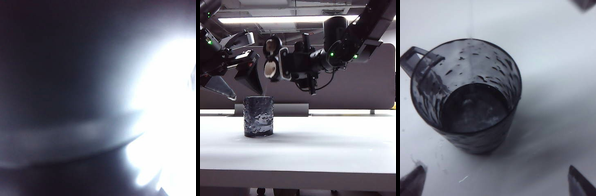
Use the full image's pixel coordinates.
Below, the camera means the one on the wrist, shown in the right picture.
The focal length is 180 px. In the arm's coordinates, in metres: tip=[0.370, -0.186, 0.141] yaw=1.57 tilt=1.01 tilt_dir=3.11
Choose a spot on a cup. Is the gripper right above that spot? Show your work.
Cup: at (473, 106)
Where the gripper would land: (497, 186)
Error right in the image ≈ -0.032 m
Error up in the image ≈ 0.079 m
Image right, in the arm's axes = (cos(yaw), sin(yaw)) = (cos(1.57), sin(1.57)) = (0.001, 1.000)
Image up, in the arm's axes = (-sin(yaw), cos(yaw)) = (-1.000, 0.001)
Move = error right × image right + error up × image up = -0.032 × (0.001, 1.000) + 0.079 × (-1.000, 0.001) = (-0.079, -0.032) m
Target = tip + move = (0.370, -0.186) + (-0.079, -0.032) = (0.291, -0.218) m
Distance to move = √((-0.079)² + (-0.032)²) = 0.085 m
Lined up (within 0.02 m)? 0.085 ≥ 0.02, so no
